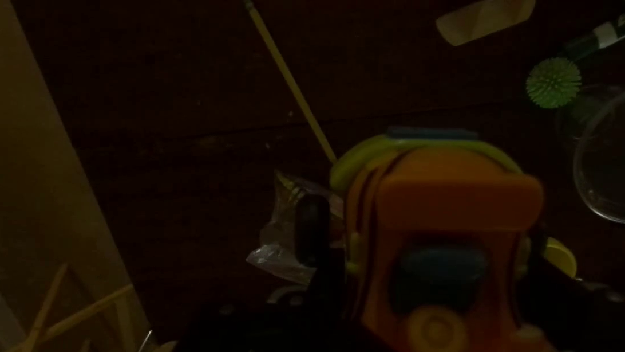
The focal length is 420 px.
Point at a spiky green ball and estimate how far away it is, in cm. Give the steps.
Location: (553, 83)
Edges: (542, 60), (565, 106)
Apparent size = sqrt((565 - 542)^2 + (106 - 60)^2) = 51 px
True size: about 4.0 cm
Depth = focal length * true size / apparent size = 420 * 4.0 / 51 = 32.9 cm
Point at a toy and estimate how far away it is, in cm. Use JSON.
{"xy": [443, 201], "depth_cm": 11.8}
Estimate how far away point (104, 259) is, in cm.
143.0
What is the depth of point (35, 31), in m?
0.383
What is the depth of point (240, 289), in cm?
48.3
